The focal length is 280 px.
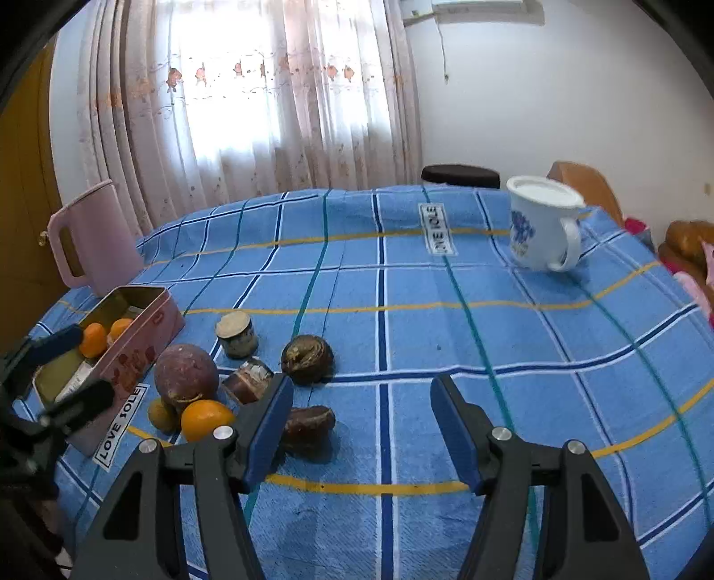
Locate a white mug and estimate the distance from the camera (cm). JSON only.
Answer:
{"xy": [541, 222], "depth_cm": 23.9}

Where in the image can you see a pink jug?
(93, 241)

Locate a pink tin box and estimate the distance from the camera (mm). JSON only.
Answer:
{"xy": [147, 330], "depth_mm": 211}

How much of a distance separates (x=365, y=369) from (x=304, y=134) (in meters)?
1.444

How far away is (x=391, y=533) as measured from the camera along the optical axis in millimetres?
100

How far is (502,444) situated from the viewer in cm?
6.6

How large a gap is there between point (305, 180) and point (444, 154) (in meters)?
1.456

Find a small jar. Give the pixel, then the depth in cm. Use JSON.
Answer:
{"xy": [236, 333], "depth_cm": 20.3}

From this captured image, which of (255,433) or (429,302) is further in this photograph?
(429,302)

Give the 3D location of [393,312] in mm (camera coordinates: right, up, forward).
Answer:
(29, -5, 240)

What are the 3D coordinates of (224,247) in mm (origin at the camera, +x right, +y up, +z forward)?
(-227, 100, 411)

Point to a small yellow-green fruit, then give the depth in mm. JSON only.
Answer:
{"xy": [161, 415], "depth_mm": 148}

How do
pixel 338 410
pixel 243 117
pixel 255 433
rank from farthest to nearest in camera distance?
pixel 243 117 > pixel 338 410 > pixel 255 433

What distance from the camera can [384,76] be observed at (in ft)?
4.969

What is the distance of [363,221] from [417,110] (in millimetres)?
2254

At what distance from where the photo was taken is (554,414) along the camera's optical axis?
5.26 inches

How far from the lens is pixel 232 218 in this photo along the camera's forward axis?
0.421 metres

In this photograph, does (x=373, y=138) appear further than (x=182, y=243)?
Yes

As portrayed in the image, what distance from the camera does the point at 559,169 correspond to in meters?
0.928

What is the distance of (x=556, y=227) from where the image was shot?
231mm

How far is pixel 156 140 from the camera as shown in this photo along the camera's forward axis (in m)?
0.704

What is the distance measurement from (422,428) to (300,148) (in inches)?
57.79

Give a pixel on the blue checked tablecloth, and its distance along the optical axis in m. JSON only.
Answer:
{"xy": [401, 285], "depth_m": 0.274}
